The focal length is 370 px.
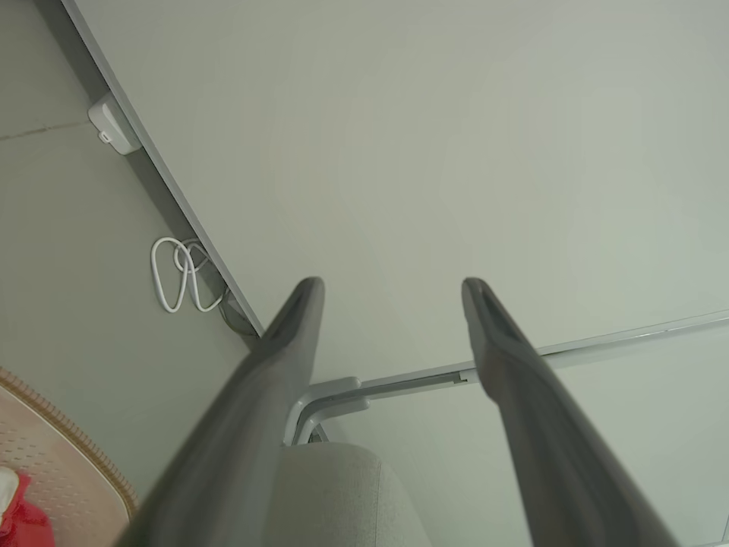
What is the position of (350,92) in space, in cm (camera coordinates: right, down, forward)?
(-2.3, -30.1, 61.1)

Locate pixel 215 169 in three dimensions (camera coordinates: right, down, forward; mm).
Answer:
(-274, -193, 713)

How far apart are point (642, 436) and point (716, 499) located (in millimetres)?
505

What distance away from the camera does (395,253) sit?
2.500 feet

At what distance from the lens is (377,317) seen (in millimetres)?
857

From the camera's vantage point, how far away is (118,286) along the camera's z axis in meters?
0.666

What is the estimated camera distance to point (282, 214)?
74.5cm

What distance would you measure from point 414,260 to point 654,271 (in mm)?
509

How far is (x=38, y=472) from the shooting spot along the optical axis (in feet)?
1.344

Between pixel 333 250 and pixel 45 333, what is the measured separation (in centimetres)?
45.9

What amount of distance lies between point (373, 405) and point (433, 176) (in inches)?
25.47

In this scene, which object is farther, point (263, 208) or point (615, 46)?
point (263, 208)

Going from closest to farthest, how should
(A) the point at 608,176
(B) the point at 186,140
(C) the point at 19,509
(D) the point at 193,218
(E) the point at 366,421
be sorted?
(C) the point at 19,509 < (A) the point at 608,176 < (B) the point at 186,140 < (D) the point at 193,218 < (E) the point at 366,421

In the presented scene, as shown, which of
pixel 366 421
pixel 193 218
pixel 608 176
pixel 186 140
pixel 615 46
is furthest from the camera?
pixel 366 421

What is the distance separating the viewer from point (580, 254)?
71.3 centimetres

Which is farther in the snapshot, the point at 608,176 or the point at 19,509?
the point at 608,176

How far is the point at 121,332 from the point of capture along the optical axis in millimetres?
651

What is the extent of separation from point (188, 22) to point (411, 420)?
1001 mm

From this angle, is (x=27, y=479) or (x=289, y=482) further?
(x=289, y=482)

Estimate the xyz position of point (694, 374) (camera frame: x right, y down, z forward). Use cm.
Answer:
(82.4, 25.7, 83.1)

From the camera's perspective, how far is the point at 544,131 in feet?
1.979

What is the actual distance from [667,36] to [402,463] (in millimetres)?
1197

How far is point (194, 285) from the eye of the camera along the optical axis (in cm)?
82.2
